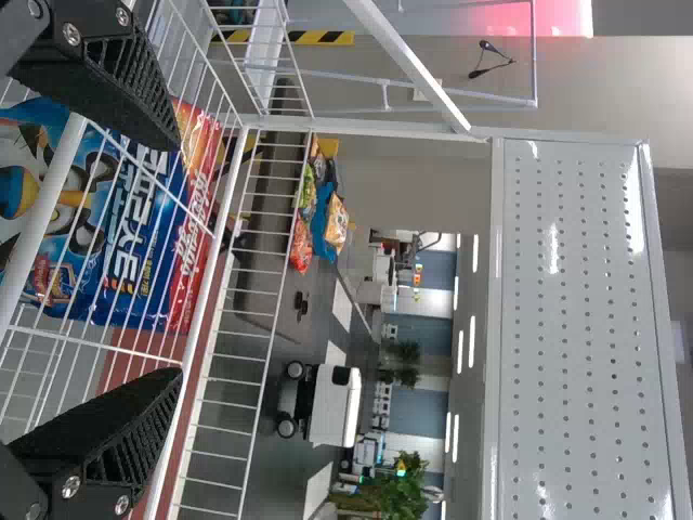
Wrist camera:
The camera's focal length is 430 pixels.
Guess how far pixel <308, 403> is from the lens. Use mm. No need to be exact. Return JSON.
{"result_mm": 4203}
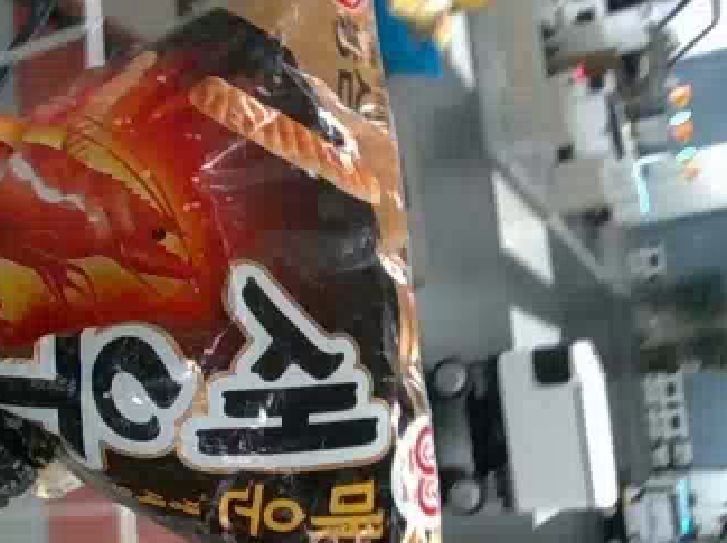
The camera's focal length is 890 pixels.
Guess how far pixel <589, 394> is from the lens. Use mm. No need to be exact. Return JSON.
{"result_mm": 3896}
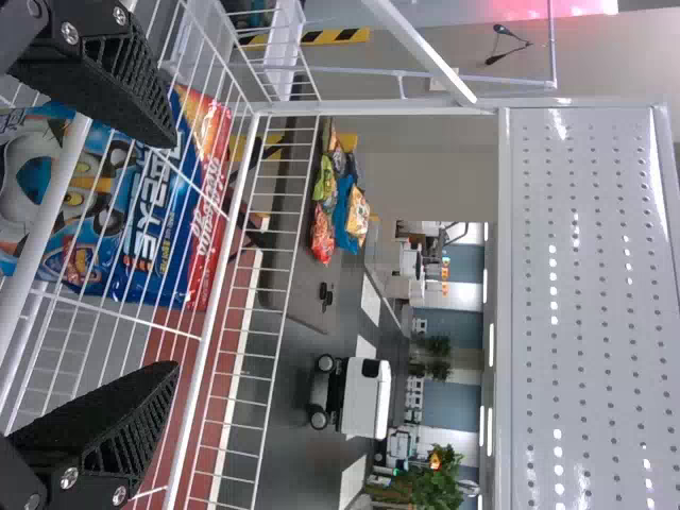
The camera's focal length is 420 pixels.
Guess how far pixel <627, 482> is from the lens. Use mm. No need to be exact. Return JSON.
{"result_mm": 380}
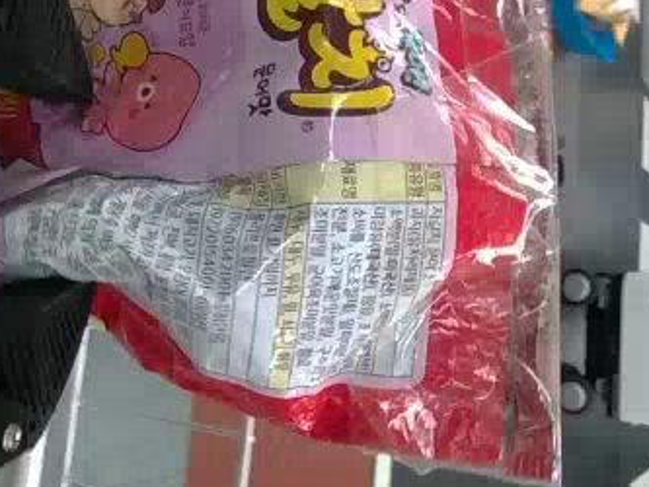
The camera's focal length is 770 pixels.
Guess how far pixel <355, 96> is from the lens. Use mm. No need to be exact. Return JSON.
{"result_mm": 133}
